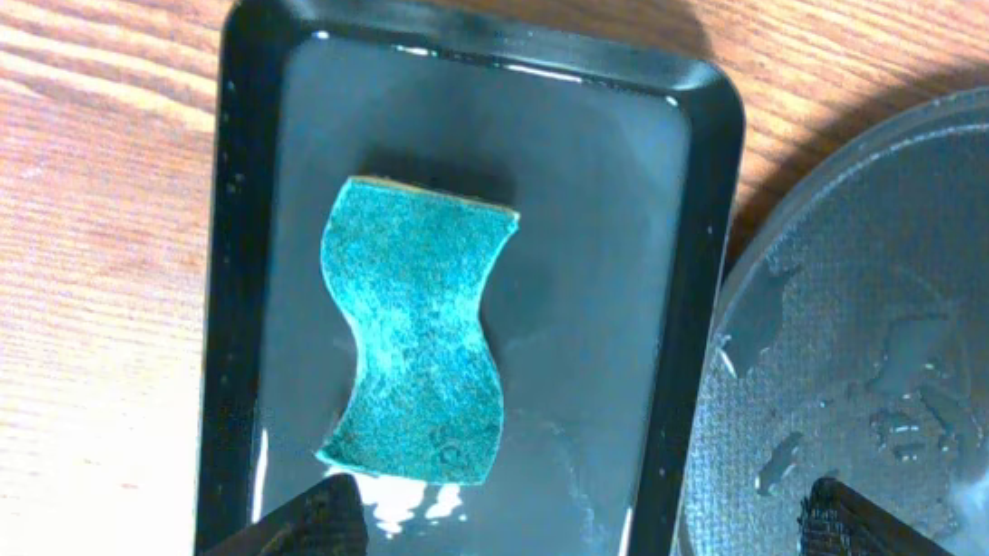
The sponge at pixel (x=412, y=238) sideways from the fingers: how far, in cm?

Left 6.3 cm

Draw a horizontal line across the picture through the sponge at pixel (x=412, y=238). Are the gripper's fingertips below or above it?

Below

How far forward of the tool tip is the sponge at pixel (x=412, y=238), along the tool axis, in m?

Around 0.136 m

